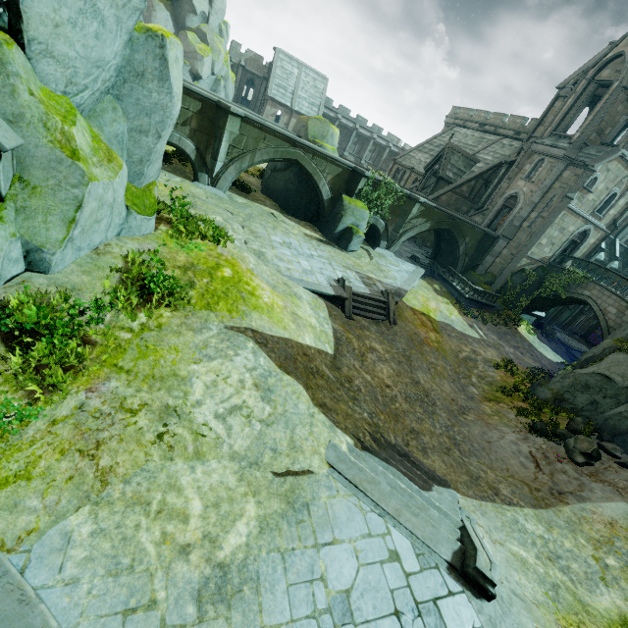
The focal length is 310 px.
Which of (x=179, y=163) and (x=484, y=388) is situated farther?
(x=179, y=163)

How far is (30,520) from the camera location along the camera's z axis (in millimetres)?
4488

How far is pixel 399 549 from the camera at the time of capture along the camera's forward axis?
6500 millimetres

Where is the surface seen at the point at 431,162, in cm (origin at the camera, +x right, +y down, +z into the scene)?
(1274, -1648, 3412)

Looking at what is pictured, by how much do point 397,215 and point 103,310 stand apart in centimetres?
2249

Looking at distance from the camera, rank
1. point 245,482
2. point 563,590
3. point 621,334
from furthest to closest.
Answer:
point 621,334
point 563,590
point 245,482

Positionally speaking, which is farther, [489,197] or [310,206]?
[489,197]

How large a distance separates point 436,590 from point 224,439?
16.8 feet

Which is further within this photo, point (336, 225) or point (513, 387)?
point (336, 225)

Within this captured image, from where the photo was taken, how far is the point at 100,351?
6516mm

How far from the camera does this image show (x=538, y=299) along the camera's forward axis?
29.4 meters

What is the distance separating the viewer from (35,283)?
6914 millimetres

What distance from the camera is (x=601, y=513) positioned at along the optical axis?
10.2m

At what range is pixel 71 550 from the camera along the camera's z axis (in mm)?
4465

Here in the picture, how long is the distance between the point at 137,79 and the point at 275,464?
10550mm

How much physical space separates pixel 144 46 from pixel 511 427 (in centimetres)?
1887

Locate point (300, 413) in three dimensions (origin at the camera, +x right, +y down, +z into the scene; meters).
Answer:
(-0.33, 2.52, 7.94)

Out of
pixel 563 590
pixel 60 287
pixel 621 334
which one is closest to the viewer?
pixel 60 287

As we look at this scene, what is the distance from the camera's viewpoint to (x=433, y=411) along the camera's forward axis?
42.9 ft

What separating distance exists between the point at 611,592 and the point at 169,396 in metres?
12.3

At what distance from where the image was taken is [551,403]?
1587 cm

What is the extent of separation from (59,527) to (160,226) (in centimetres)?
934

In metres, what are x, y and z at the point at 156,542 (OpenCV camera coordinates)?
(-2.48, 3.59, 4.95)
